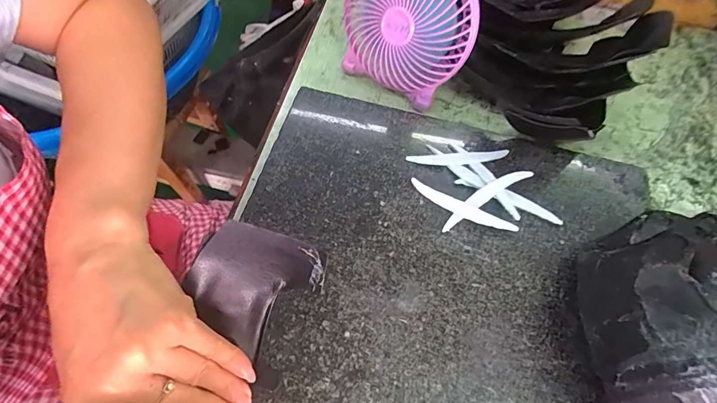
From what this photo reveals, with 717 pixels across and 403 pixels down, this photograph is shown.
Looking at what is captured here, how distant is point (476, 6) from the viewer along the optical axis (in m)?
0.340

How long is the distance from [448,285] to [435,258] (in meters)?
0.023

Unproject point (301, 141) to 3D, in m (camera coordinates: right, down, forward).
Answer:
(-0.052, -0.054, 0.352)

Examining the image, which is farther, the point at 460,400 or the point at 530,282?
the point at 530,282

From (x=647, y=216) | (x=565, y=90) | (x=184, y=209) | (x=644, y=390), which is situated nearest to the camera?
(x=644, y=390)

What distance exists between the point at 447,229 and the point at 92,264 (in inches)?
9.56

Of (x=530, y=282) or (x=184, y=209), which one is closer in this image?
(x=530, y=282)

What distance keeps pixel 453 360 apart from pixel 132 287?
0.687 feet

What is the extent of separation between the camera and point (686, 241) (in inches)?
10.01

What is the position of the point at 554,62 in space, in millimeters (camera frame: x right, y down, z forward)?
(210, -149, 415)

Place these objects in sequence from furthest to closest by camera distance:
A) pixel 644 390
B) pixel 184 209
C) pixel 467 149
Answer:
pixel 184 209 > pixel 467 149 > pixel 644 390

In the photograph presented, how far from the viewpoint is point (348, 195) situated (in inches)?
12.99

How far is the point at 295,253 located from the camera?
0.761 feet

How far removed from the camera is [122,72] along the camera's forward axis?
255 millimetres

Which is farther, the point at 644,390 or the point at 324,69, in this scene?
the point at 324,69

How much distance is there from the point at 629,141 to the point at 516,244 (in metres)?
0.208

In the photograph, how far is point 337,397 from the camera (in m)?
0.259

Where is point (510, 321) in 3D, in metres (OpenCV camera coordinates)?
(0.112, 0.089, 0.287)

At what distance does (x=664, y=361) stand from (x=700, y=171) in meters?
0.287

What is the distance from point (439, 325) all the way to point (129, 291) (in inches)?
7.91

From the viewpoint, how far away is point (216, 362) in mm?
232

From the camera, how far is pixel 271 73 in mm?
543

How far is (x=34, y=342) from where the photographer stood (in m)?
0.250
